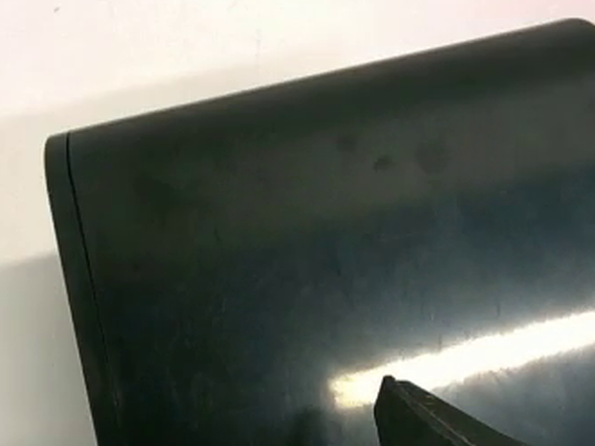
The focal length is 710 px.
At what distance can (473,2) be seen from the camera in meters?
0.463

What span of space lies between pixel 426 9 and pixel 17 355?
32.1 cm

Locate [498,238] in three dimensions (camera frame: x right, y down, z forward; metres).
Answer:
(0.061, 0.005, 0.228)

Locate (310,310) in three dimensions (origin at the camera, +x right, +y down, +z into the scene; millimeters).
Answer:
(3, 27, 216)

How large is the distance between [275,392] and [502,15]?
1.096ft

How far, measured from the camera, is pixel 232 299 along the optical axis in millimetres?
215

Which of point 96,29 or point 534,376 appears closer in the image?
point 534,376

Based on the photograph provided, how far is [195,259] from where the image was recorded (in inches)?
8.56

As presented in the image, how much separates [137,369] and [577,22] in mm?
188

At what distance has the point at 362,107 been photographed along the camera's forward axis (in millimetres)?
239

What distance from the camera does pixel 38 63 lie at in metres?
0.430

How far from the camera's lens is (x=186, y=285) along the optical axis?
21.5cm

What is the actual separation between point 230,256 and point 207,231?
11 mm

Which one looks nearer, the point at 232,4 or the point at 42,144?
the point at 42,144

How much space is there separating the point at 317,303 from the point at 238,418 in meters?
0.042

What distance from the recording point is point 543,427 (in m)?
0.212

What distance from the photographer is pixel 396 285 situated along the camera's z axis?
22.0 centimetres

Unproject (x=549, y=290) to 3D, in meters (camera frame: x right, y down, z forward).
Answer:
(0.076, 0.021, 0.224)

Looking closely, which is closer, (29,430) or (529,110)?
(529,110)

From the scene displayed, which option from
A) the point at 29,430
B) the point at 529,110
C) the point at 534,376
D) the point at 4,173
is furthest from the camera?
the point at 4,173

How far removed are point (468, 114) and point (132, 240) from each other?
11.5 centimetres

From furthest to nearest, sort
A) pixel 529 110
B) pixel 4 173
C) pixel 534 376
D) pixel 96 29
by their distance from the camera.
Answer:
pixel 96 29 > pixel 4 173 > pixel 529 110 > pixel 534 376

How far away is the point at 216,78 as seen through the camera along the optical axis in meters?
0.436
